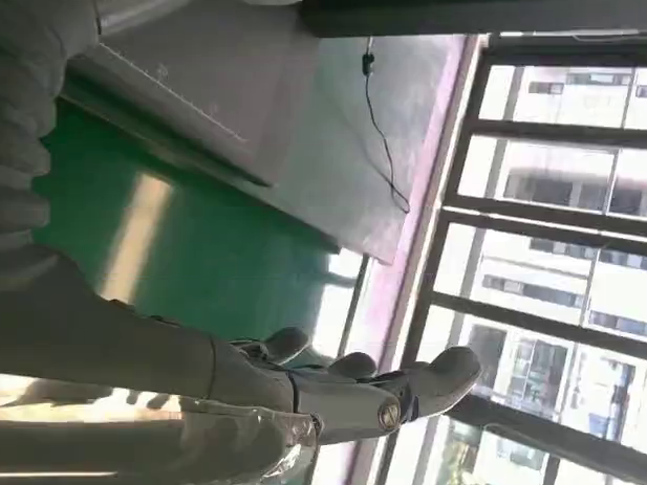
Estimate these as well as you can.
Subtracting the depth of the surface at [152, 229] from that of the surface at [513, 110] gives 2.31 m.
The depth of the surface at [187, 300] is 0.47 m.
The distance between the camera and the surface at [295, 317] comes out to 0.64 m.
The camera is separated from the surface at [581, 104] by 2.53 m.
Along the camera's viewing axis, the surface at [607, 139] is 2.47 m out.
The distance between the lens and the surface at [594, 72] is 2.49 m.
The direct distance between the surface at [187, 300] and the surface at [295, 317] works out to 0.21 m.
